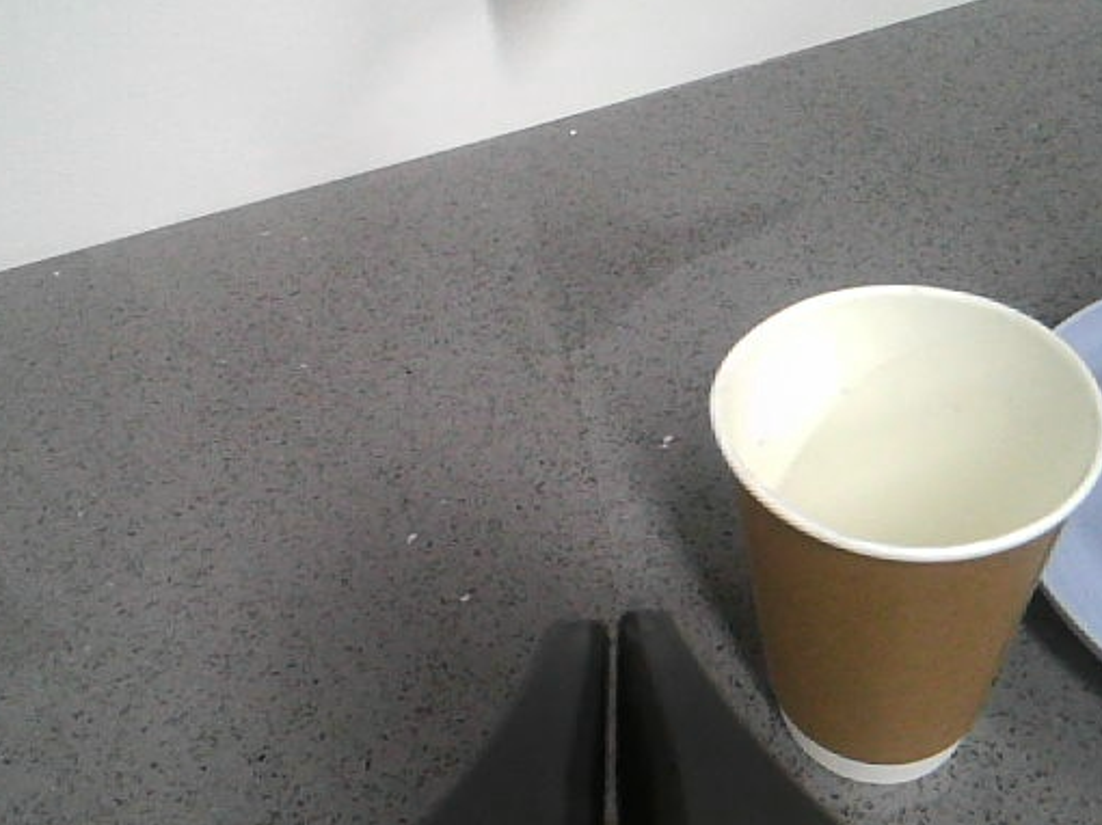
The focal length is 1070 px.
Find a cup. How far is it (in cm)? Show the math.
Pixel: (915, 433)
Endpoints: (880, 288), (976, 716)
Apparent size = sqrt((976 - 880)^2 + (716 - 288)^2) = 439 px
True size ≈ 12.2 cm
Depth = focal length * true size / apparent size = 1070 * 12.2 / 439 = 29.7 cm
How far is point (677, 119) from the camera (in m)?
0.60
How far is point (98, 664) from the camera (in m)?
0.38
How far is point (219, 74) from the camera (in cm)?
54.1
